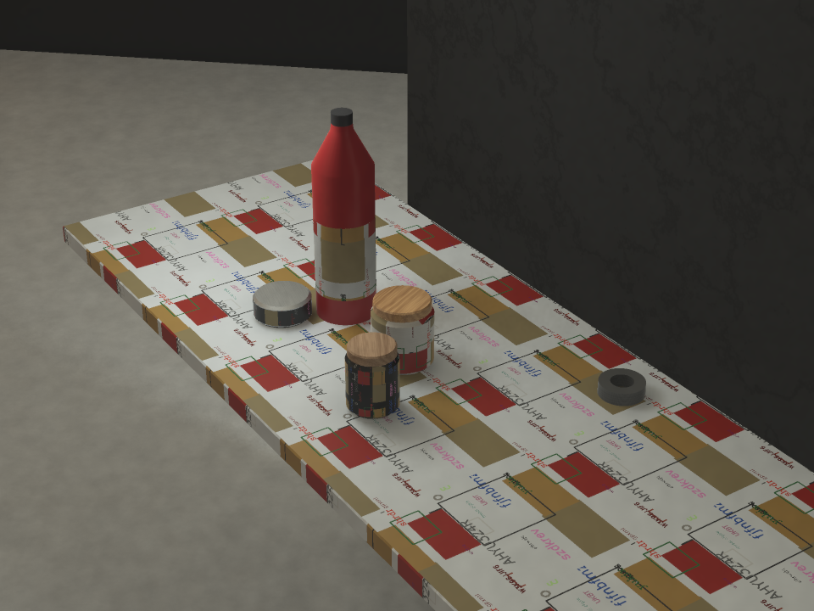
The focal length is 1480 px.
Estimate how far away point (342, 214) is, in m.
2.042
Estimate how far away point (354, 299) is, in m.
2.111
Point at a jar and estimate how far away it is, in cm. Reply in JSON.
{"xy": [372, 375], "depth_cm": 188.3}
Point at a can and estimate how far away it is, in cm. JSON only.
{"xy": [282, 304], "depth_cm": 211.3}
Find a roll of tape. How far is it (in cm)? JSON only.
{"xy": [619, 393], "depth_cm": 194.0}
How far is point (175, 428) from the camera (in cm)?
350.4
